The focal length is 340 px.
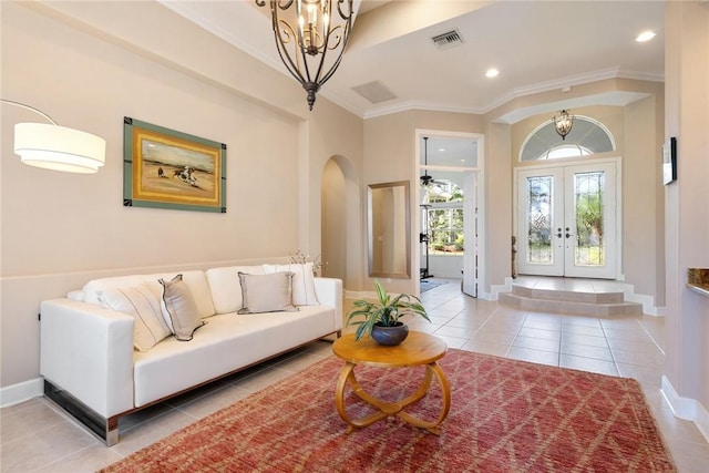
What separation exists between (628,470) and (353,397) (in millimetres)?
1534

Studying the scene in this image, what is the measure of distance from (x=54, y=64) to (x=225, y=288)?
2.17 meters

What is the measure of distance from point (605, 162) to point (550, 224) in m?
1.55

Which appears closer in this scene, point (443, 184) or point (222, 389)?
point (222, 389)

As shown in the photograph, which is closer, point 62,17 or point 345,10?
point 62,17

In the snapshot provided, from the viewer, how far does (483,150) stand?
612cm

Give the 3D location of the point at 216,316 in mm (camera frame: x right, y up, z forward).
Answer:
(-1258, -727, 3111)

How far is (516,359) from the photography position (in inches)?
125

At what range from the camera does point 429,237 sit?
10.0m

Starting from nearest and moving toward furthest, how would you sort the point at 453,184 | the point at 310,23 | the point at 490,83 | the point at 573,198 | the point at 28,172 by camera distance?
the point at 310,23
the point at 28,172
the point at 490,83
the point at 573,198
the point at 453,184

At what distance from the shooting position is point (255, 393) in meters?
2.50

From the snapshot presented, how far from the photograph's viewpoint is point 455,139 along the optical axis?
20.1 ft

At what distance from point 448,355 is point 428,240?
6532mm

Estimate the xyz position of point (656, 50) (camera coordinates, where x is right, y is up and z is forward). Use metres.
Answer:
(3.65, 2.25, 4.12)

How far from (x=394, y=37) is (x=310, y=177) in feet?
6.81

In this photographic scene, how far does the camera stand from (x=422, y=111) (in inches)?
233

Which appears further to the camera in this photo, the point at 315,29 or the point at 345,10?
the point at 345,10

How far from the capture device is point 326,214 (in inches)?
272

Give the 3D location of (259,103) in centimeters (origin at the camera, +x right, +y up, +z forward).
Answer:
(-117, 165, 422)

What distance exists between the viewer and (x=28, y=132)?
1.97m

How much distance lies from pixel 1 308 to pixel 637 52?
6.69 meters

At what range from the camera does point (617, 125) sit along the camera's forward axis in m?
6.53

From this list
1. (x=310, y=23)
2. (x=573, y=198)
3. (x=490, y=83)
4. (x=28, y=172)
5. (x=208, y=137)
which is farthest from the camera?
(x=573, y=198)
